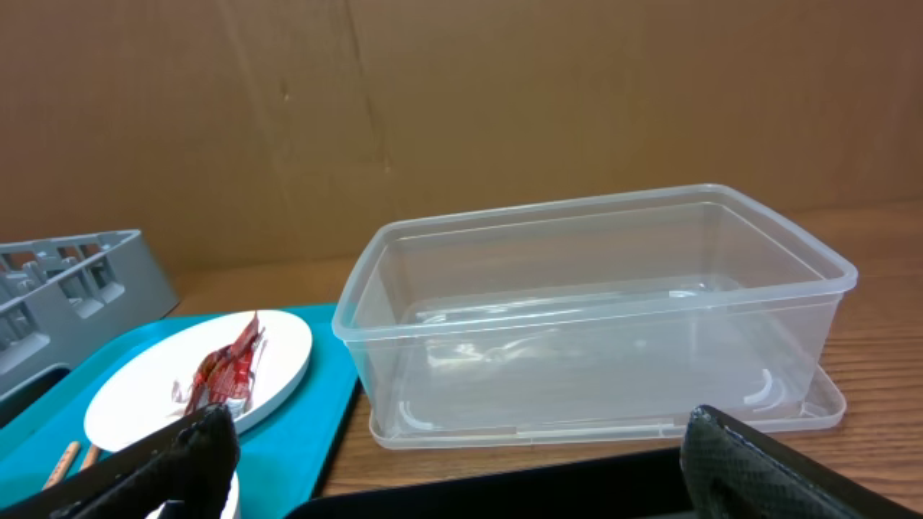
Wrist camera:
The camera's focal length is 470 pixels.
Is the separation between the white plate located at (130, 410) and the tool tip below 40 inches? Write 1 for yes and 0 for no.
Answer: 1
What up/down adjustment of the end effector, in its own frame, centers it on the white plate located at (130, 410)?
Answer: down 8.1 inches
